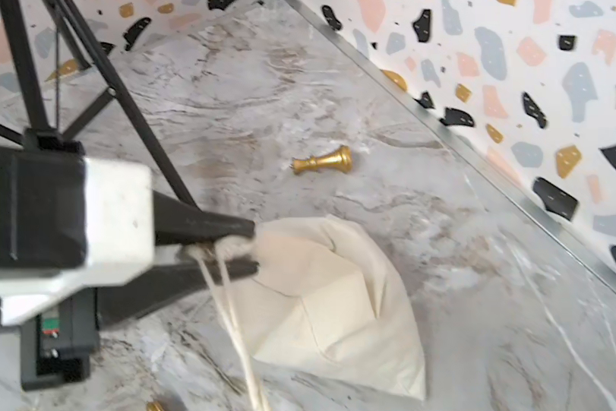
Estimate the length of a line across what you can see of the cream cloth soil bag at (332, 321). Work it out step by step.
Physical size ≈ 14.0 cm
Edge pixels: (319, 375), (356, 224)
Apparent size = √((356 - 319)² + (375 - 224)²) = 155 px
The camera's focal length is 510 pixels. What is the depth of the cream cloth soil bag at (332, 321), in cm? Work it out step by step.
Depth = focal length × physical size / apparent size = 510 × 14.0 / 155 = 46.1 cm
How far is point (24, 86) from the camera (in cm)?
50.5
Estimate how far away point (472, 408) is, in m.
0.45
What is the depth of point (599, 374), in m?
0.48
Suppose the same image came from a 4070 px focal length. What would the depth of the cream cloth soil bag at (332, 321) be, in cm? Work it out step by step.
Depth = focal length × physical size / apparent size = 4070 × 14.0 / 155 = 367.6 cm
